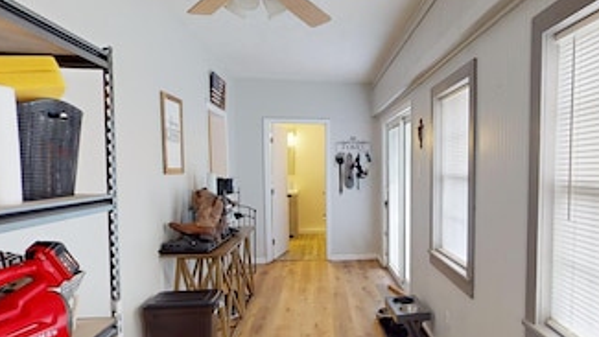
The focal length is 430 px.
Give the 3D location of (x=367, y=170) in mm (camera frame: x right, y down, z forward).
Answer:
(1044, 36, 6269)

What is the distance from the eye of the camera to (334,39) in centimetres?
421

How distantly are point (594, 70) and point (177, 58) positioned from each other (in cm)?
326

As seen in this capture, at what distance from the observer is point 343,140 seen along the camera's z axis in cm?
627

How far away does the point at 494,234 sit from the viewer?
202 cm

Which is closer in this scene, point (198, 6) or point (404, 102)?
point (198, 6)

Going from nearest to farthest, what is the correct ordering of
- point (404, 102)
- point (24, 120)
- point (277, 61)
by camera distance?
point (24, 120), point (404, 102), point (277, 61)

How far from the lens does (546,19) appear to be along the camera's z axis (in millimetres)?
1521

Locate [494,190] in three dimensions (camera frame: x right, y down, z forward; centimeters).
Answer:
(99, 11, 203)

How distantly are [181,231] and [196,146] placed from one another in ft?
3.81

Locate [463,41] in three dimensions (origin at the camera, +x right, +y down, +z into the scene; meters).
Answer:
(0.96, -0.74, 2.42)

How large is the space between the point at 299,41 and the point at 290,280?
2.75m

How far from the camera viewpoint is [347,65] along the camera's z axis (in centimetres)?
524

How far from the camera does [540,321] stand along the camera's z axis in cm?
157

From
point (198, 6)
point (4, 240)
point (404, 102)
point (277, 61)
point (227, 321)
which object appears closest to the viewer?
point (4, 240)

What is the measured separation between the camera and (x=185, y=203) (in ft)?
13.1

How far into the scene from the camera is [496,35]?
6.68ft

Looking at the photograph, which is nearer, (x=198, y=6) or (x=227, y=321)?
(x=198, y=6)

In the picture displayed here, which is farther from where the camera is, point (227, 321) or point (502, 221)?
point (227, 321)

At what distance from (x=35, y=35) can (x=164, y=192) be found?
2.30 metres

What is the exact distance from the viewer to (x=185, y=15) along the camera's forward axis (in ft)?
12.3

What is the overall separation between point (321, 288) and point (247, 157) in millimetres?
2221

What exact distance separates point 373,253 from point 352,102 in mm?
2232
